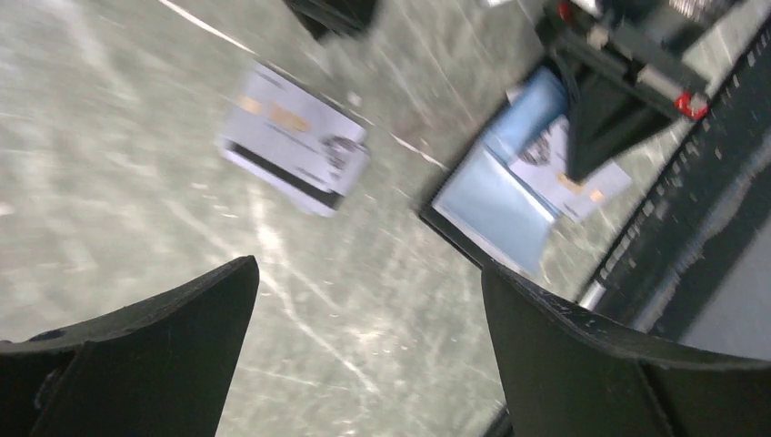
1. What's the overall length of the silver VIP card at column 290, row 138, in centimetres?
~9.8 cm
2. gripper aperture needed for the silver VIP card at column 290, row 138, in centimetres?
~6.8 cm
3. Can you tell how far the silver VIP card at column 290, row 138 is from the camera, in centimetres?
~27.7 cm
